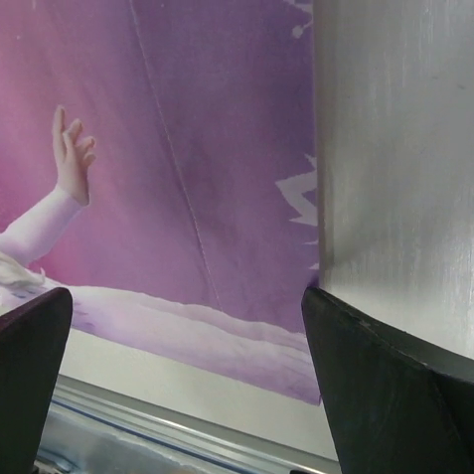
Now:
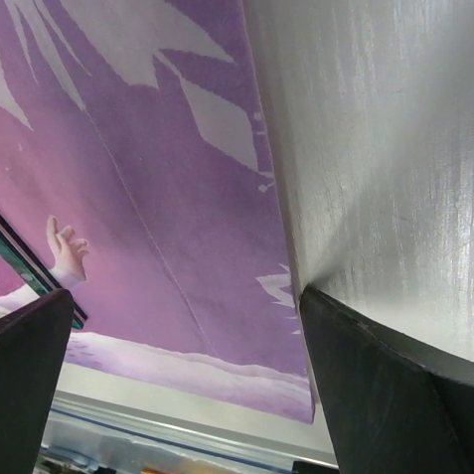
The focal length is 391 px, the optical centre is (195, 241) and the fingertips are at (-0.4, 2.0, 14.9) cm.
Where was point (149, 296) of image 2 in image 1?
[154, 221]
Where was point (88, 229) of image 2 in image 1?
[98, 121]
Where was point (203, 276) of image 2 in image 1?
[216, 185]
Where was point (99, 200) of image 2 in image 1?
[113, 76]
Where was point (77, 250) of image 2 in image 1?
[83, 157]
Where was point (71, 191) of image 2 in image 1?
[83, 66]
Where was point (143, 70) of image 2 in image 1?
out of view
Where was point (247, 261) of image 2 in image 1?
[269, 157]
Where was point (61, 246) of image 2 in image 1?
[66, 152]
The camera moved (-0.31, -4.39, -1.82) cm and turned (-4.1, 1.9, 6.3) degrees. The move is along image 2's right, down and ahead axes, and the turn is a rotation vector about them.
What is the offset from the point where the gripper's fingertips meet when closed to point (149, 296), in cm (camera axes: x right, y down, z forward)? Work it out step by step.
In image 1: (154, 221)
Lens distortion: small
With the camera's turn undone = (154, 221) rotated by (4.1, -1.9, -6.3) degrees = (137, 198)
Shift in y = 198 − 296 = -98 px
Pixels from centre = 198 − 241 = -43 px
Depth = (focal length × move down − pixels from centre × move ahead) ÷ shift = (391 × (-4.39) − (-43) × (-1.82)) ÷ (-98) = (-1716.49 − 78.26) ÷ (-98) = -1794.75 ÷ (-98) = 18.3 cm
Right of the camera = (x − centre x) × depth ÷ focal length = (149 − 195) × 18.3 ÷ 391 = -2.2 cm
Down from the camera = (y − centre y) × depth ÷ focal length = (296 − 241) × 18.3 ÷ 391 = 2.6 cm
From the fingertips = (right, down, depth) − fingertips = (-2.2, 2.6, 18.3) − (-0.4, 2.0, 14.9) = (-1.8, 0.6, 3.4) cm
Is that point where the fingertips would close? no
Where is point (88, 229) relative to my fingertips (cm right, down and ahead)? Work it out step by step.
In image 1: (98, 121)
Lens distortion: small
With the camera's turn undone = (98, 121) rotated by (4.1, -1.9, -6.3) degrees = (67, 101)
Shift in y = 101 − 229 = -128 px
Pixels from centre = 101 − 241 = -140 px
Depth = (focal length × move down − pixels from centre × move ahead) ÷ shift = (391 × (-4.39) − (-140) × (-1.82)) ÷ (-128) = (-1716.49 − 254.8) ÷ (-128) = -1971.29 ÷ (-128) = 15.4 cm
Right of the camera = (x − centre x) × depth ÷ focal length = (88 − 195) × 15.4 ÷ 391 = -4.2 cm
Down from the camera = (y − centre y) × depth ÷ focal length = (229 − 241) × 15.4 ÷ 391 = -0.5 cm
From the fingertips = (right, down, depth) − fingertips = (-4.2, -0.5, 15.4) − (-0.4, 2.0, 14.9) = (-3.8, -2.5, 0.5) cm
Is that point where the fingertips would close? no
